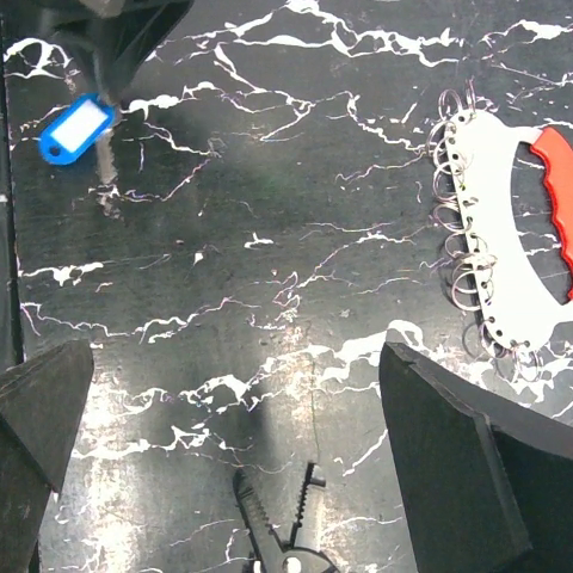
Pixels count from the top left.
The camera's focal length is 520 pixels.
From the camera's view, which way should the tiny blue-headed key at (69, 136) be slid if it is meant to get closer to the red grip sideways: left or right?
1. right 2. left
1
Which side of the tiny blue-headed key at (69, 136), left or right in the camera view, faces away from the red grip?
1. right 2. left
2
